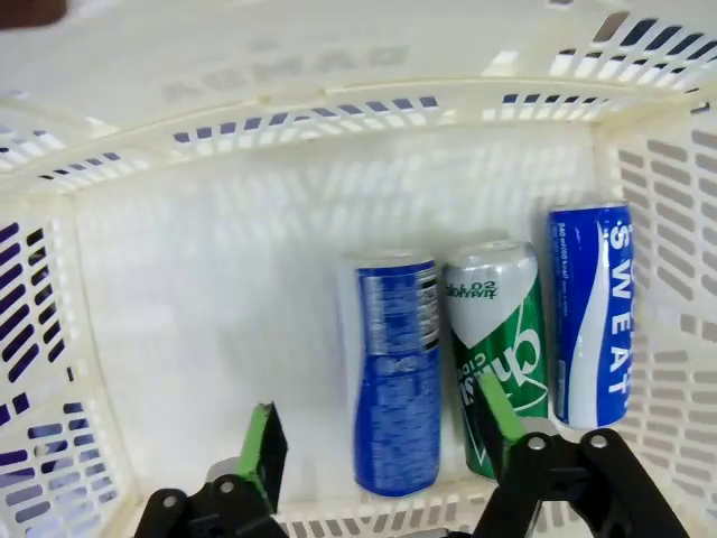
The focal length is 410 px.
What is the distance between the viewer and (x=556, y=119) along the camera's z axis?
0.214 m

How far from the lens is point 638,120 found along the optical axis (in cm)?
17.8

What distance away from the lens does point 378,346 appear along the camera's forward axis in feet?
0.629

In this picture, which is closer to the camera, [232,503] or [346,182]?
[232,503]

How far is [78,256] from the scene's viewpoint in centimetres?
23.1

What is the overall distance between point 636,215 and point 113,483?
1.287 feet

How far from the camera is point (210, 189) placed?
228 mm

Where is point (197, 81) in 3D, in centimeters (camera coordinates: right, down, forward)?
(-4.8, -5.8, 10.5)

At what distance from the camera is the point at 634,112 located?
17.5cm

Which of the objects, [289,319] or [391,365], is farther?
[289,319]

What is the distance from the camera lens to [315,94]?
0.140m

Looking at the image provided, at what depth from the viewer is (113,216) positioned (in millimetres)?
228

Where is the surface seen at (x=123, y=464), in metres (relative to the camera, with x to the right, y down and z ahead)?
(-0.176, 0.141, 0.245)

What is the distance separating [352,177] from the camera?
0.229 metres

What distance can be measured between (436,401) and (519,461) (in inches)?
4.33

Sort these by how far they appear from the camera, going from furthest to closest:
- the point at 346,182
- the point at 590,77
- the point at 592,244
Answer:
the point at 346,182
the point at 592,244
the point at 590,77

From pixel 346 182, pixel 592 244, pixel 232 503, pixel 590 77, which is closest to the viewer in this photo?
pixel 232 503

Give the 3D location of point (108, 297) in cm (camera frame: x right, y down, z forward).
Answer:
(-16.8, 1.4, 23.6)

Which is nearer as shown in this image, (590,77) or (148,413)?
(590,77)

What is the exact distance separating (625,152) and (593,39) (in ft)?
0.458

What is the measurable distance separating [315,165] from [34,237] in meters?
0.182

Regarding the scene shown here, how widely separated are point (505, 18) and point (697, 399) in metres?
0.202

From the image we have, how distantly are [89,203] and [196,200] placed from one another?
82 mm
